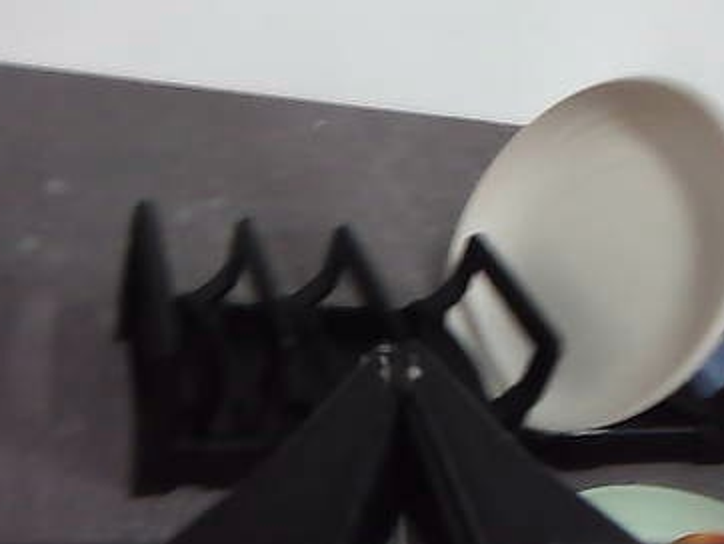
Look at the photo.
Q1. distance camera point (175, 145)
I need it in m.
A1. Around 0.687 meters.

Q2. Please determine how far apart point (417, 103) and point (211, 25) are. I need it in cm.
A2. Around 21.3 centimeters.

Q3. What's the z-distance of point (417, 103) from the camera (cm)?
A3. Around 86.7 centimeters.

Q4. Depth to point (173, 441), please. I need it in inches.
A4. Around 15.7 inches.

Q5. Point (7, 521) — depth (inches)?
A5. Around 14.8 inches.

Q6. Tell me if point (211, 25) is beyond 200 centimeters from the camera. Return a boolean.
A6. False

